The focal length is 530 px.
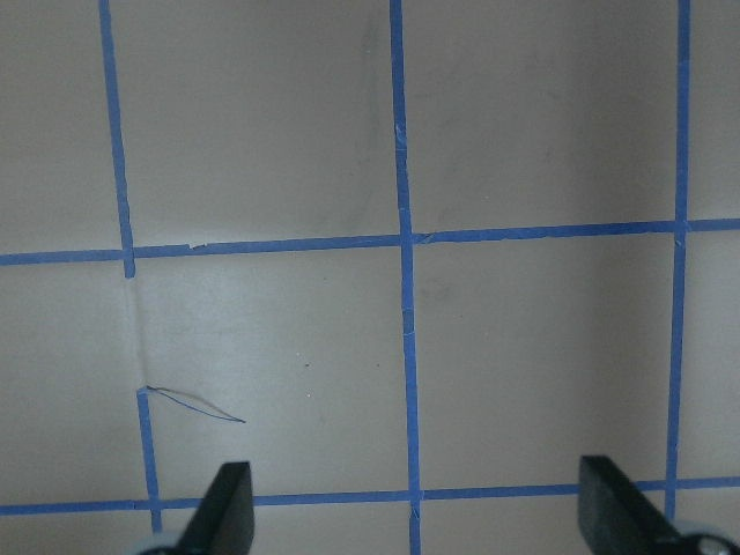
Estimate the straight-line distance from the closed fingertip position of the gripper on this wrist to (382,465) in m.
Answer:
0.361

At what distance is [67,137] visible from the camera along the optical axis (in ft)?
1.510

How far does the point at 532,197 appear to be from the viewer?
1.526 ft

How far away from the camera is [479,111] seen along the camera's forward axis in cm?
45.5

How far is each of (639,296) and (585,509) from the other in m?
0.382

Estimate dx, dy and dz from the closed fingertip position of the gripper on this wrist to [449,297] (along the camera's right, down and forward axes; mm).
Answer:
(54, -39, 318)

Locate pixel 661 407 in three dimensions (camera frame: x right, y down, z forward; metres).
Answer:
(0.262, 0.123, 0.491)

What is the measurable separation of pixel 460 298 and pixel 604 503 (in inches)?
13.80

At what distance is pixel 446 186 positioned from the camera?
0.464 meters

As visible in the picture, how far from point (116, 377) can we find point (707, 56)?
589 millimetres

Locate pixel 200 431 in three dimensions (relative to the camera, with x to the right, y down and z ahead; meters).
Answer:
(-0.164, 0.147, 0.497)

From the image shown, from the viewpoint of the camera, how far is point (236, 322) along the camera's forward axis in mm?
482

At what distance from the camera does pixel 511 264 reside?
0.473m

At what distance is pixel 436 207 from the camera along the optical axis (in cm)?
46.7

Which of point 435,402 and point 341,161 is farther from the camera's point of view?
point 435,402

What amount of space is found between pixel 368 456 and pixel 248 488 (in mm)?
377

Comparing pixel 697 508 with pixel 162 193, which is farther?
pixel 697 508

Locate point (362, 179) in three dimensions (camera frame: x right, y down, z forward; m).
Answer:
(-0.013, -0.082, 0.464)

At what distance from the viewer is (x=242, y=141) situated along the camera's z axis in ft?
1.510

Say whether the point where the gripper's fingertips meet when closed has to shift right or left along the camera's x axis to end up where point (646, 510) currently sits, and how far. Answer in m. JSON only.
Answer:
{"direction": "right", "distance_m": 0.048}

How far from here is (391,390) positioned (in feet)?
1.609

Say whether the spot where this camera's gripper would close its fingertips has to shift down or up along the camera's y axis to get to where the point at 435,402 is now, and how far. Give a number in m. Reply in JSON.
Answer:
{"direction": "down", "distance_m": 0.059}

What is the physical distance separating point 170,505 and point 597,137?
514 mm

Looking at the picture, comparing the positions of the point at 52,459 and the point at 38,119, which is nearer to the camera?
the point at 38,119

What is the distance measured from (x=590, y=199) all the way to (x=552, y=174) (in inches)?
1.59
